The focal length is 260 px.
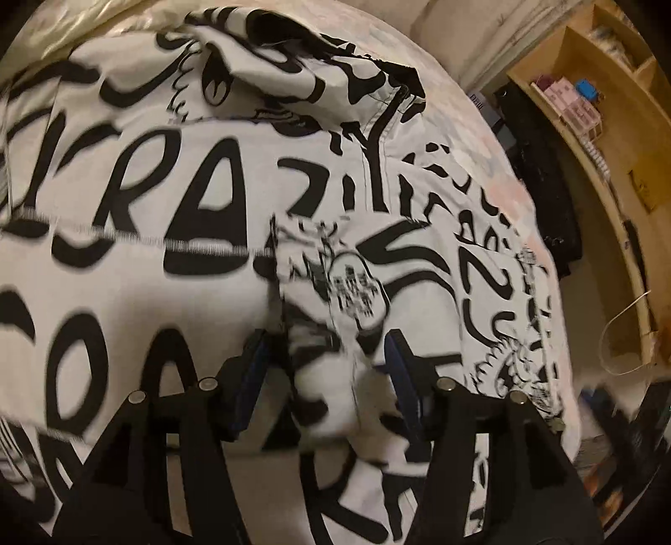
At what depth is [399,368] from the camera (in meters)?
0.095

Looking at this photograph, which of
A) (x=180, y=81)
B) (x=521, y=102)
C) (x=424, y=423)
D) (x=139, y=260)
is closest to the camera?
(x=424, y=423)

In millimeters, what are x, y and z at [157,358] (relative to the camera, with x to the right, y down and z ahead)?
(-80, 41, 93)

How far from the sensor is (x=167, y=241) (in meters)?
0.114

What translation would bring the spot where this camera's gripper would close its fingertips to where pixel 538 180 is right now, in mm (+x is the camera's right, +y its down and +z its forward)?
(844, -393, 643)

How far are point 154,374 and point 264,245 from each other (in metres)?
0.090

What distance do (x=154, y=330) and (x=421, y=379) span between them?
11.5cm

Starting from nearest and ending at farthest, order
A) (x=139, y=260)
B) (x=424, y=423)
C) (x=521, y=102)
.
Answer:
(x=424, y=423)
(x=139, y=260)
(x=521, y=102)

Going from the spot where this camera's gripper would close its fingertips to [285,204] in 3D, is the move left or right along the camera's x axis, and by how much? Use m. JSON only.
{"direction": "left", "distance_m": 0.030}

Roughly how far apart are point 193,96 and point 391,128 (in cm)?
18.7

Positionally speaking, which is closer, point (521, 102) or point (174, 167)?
point (174, 167)

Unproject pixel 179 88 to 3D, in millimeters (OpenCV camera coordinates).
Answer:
(-122, -143, 141)

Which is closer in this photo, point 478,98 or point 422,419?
point 422,419

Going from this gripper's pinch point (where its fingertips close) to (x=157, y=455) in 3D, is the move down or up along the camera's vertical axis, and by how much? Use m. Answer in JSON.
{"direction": "down", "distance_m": 0.019}

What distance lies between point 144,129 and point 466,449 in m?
0.228

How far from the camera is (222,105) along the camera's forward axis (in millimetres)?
159

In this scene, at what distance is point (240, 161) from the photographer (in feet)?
0.502

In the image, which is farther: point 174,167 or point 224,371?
point 174,167

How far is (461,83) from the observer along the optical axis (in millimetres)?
941

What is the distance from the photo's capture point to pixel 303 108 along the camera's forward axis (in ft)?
0.606

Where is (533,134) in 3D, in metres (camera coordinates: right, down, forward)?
(0.866, -0.578, 0.760)

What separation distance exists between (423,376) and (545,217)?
1083 millimetres

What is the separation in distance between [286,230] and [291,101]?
0.372ft

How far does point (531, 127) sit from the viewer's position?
2.496 ft

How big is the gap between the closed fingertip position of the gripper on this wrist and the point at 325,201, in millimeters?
91

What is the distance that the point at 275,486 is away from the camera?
9.2cm

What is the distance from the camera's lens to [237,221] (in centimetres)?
13.8
